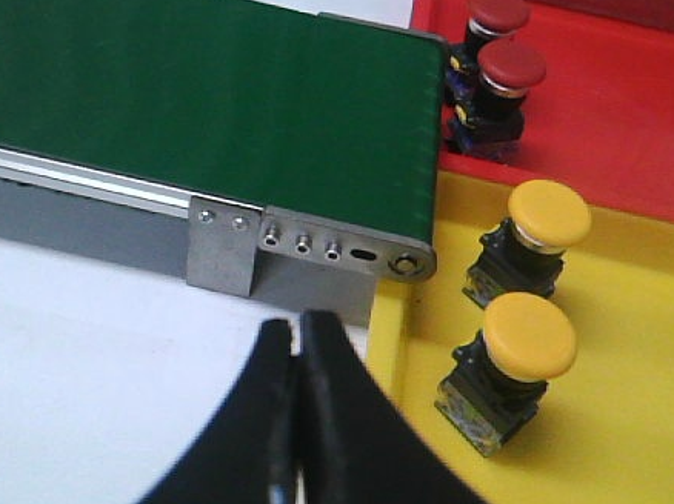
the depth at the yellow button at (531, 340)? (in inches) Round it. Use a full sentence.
In this image, the depth of the yellow button at (531, 340) is roughly 12 inches.
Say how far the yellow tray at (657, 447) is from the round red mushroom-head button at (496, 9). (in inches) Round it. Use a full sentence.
The actual distance between the yellow tray at (657, 447) and the round red mushroom-head button at (496, 9) is close to 10 inches.
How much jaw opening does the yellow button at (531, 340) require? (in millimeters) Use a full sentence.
Measured across, the yellow button at (531, 340) comes to 36 millimeters.
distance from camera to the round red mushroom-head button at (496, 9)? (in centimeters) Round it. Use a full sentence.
The round red mushroom-head button at (496, 9) sits 45 centimeters from the camera.
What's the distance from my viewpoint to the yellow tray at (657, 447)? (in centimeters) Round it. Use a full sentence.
From the viewpoint of this photo, the yellow tray at (657, 447) is 35 centimeters away.
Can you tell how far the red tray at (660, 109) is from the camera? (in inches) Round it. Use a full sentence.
Looking through the camera, the red tray at (660, 109) is about 21 inches away.
